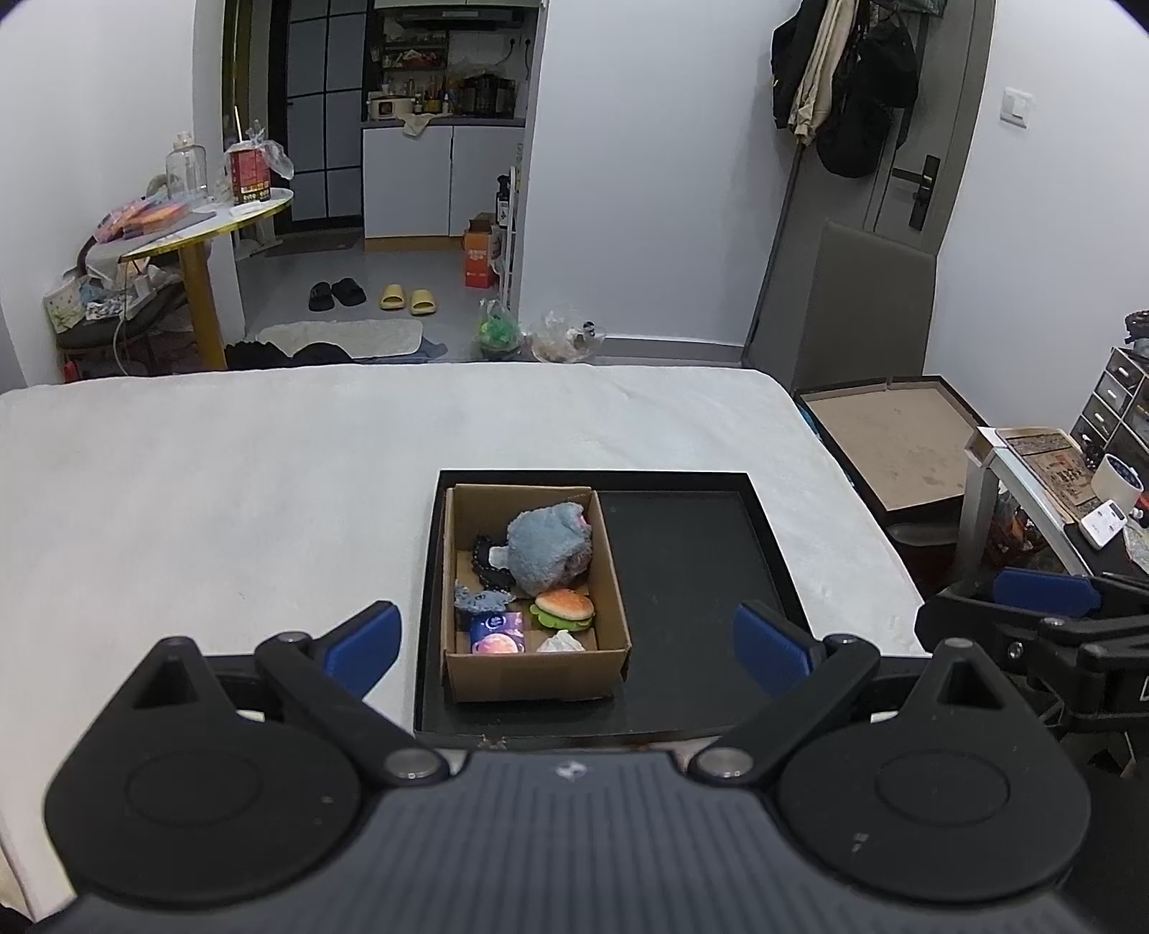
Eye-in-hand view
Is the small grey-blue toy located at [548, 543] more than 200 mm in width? nope
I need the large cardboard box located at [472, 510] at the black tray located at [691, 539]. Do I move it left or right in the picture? right
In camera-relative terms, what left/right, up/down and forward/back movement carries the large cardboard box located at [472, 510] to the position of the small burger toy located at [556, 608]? 81 mm to the right, 82 mm down and 46 mm back
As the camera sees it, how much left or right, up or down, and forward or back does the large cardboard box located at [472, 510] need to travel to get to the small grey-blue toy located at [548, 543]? 73 mm to the right, 26 mm down and 35 mm back
